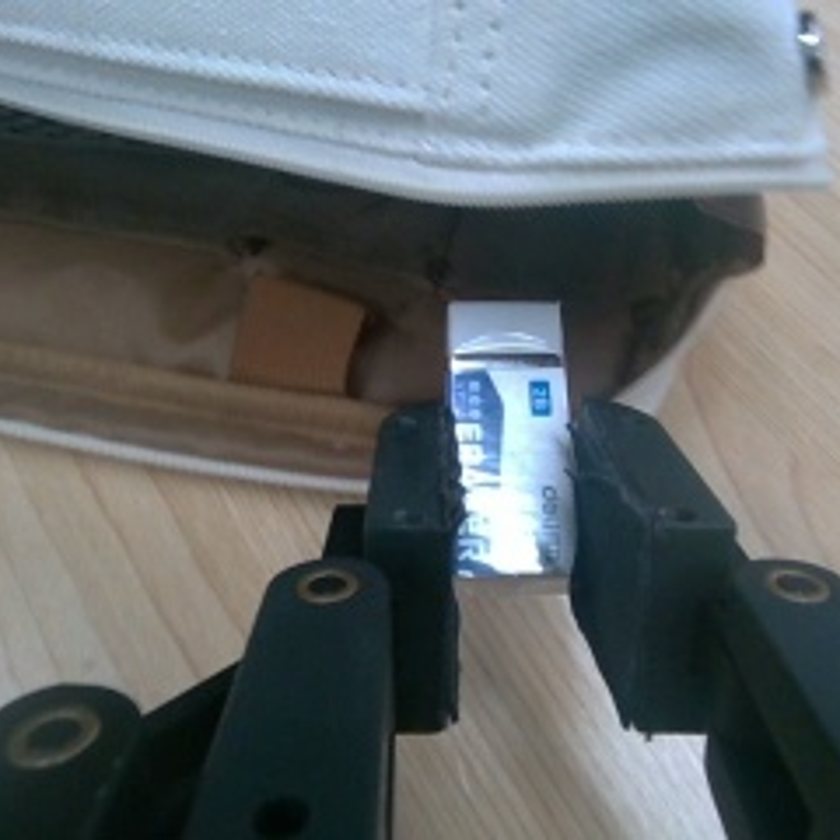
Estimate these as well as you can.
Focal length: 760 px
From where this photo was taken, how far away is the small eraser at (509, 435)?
About 9.0cm.
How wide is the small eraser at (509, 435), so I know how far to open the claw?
About 1.3cm.
